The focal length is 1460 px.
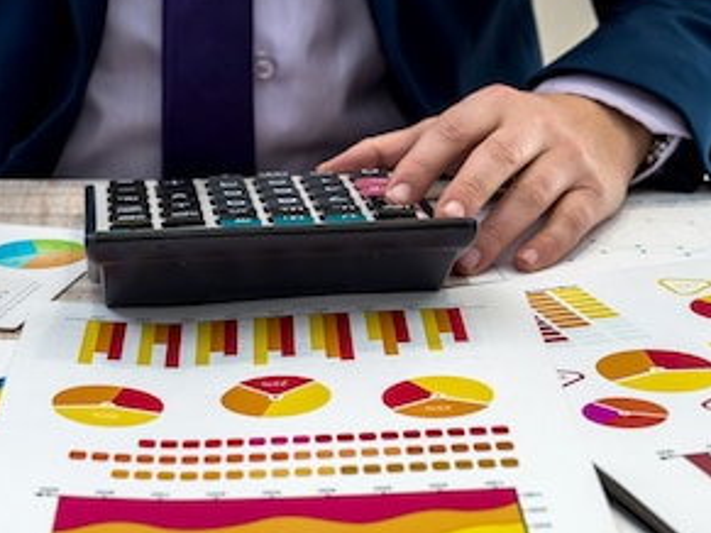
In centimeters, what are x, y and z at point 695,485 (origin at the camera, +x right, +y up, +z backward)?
(11, -7, -48)

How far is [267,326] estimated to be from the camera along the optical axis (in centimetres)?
62

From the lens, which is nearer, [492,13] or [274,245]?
[274,245]

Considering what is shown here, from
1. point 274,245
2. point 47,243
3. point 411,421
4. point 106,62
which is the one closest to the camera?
point 411,421

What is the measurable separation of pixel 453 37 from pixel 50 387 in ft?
1.69

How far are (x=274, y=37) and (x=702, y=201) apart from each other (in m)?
0.28

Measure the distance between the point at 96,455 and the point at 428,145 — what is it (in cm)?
28

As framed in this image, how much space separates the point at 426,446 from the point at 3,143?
0.54 metres

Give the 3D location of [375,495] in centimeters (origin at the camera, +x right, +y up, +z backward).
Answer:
(1, -7, -47)

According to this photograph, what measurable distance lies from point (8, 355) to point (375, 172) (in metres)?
0.21

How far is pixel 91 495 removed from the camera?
1.56 feet

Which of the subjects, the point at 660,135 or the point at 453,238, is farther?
the point at 660,135

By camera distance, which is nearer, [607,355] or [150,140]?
[607,355]

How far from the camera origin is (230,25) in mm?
885

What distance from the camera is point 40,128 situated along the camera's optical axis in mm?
927

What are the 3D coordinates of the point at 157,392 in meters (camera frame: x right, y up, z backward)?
(-0.08, -0.05, -0.55)

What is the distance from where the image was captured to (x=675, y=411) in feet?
1.77

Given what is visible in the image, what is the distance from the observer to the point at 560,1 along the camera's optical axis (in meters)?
1.64

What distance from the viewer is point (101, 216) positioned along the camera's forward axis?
0.63 metres

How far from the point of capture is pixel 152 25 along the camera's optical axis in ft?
2.98

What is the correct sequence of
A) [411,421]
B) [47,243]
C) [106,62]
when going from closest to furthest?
[411,421]
[47,243]
[106,62]

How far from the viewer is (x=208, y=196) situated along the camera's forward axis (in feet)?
2.17

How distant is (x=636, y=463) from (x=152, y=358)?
0.65 feet
